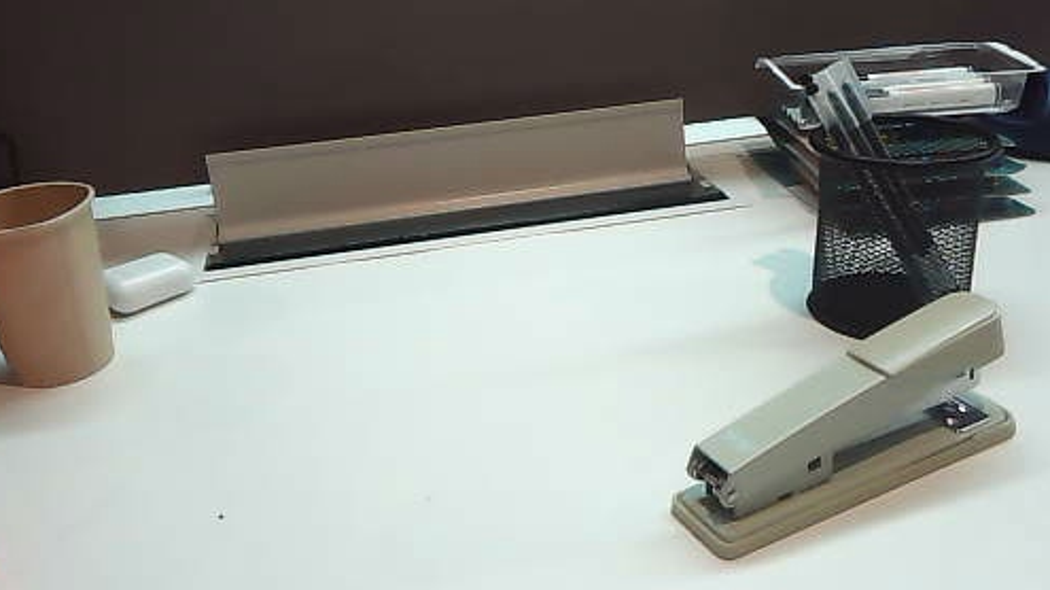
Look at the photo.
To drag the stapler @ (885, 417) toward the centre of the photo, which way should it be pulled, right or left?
Left.
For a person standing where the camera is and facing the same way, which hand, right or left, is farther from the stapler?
Left.
